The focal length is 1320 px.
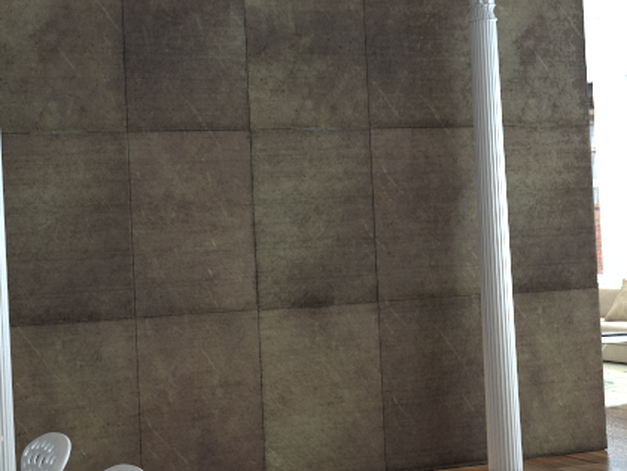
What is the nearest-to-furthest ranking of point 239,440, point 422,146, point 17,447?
point 17,447 → point 239,440 → point 422,146

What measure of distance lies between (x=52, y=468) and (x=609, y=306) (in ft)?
34.8

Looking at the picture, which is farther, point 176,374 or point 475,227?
point 475,227

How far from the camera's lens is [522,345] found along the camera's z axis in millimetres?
8121

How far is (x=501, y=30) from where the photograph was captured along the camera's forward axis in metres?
8.09

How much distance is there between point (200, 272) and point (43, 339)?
3.09 feet

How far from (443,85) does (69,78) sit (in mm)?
2289

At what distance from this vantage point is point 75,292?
6927mm

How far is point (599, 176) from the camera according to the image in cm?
1533

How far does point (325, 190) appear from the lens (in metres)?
7.57

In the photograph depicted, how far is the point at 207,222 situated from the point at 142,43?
3.42 ft

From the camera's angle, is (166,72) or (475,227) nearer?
(166,72)

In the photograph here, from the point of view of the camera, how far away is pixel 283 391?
7.44 metres

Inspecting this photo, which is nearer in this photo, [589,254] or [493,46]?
[493,46]

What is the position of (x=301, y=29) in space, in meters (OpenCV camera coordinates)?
(-0.07, -1.18, 7.52)

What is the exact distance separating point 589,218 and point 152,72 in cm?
295

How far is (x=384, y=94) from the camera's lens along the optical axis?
775 centimetres

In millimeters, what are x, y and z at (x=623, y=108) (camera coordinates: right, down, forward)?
(3431, -1425, 15024)

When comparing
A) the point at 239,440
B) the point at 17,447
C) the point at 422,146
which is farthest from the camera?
the point at 422,146

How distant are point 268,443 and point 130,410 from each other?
0.83m

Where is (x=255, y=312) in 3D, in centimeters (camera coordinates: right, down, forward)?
(-33, 43, 737)

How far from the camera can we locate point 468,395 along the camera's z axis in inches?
313

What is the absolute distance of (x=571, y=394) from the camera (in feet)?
27.1
